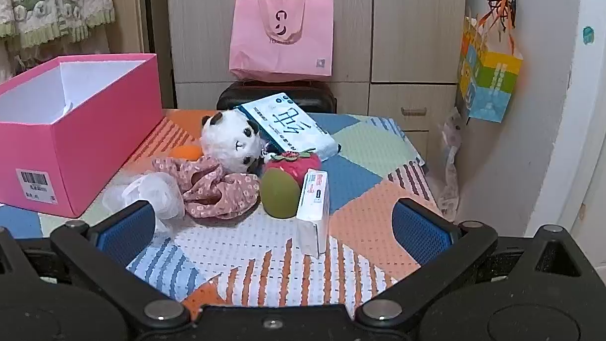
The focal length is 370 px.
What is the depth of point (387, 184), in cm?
41.0
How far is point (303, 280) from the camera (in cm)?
27.8
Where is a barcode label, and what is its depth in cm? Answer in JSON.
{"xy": [36, 186], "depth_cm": 32.8}
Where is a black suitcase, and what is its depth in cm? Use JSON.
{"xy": [312, 96], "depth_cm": 109.8}
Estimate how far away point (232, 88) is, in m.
1.190
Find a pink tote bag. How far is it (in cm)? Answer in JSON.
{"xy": [282, 36], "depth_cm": 111.1}
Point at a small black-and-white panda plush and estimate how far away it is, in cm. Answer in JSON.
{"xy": [229, 137], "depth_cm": 40.7}
